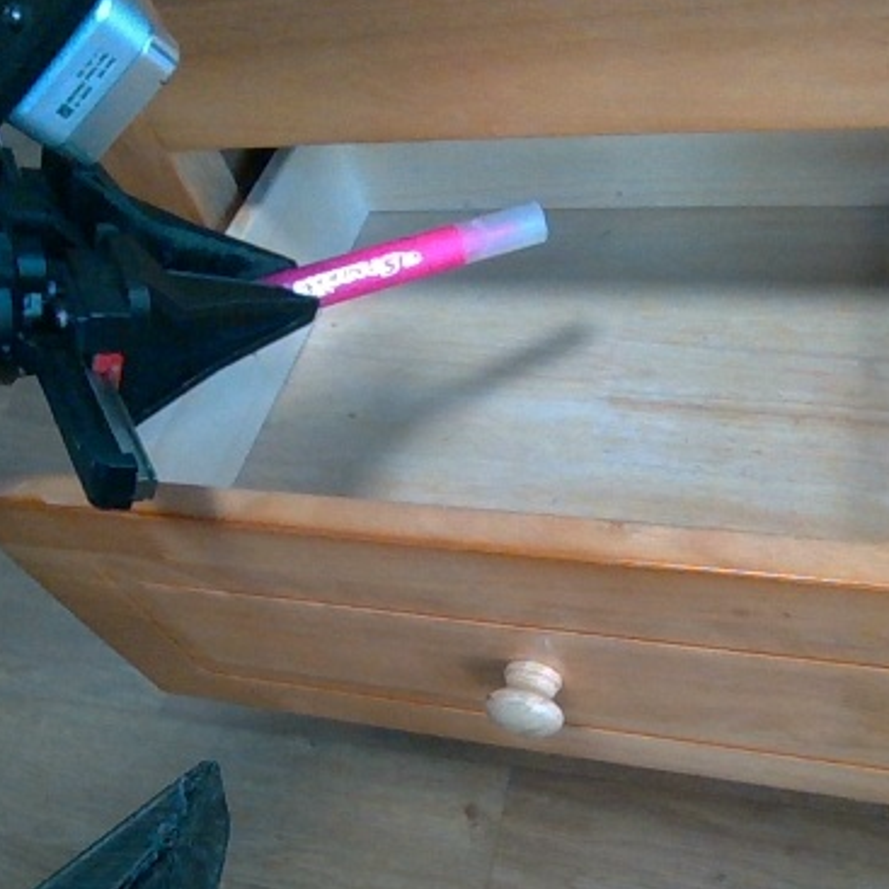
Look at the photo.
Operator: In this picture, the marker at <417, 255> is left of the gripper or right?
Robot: Left, judging by the image.
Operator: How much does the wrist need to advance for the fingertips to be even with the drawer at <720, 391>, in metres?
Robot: Around 0.317 metres to go.
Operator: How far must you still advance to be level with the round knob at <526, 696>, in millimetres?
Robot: About 162 millimetres.
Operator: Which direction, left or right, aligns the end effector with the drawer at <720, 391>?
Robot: Going by the photo, right.
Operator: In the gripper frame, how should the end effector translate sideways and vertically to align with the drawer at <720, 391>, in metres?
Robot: Move the gripper 0.073 metres right and 0.069 metres down.
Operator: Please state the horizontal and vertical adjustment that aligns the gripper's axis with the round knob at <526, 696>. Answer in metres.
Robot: Go 0.009 metres left and 0.112 metres down.
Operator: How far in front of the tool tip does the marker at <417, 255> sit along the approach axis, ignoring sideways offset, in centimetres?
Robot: About 26.3 centimetres, forward only.
